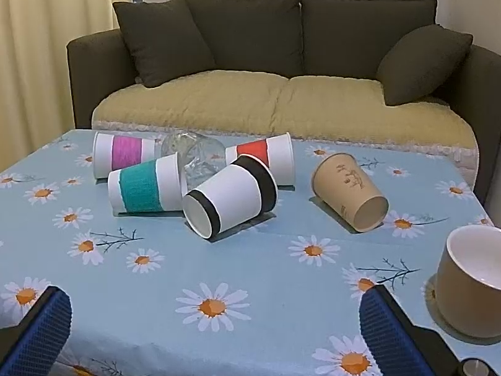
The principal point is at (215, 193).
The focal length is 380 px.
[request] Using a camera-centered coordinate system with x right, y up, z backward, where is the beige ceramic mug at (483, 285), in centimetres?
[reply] (20.3, -7.2, -22.6)
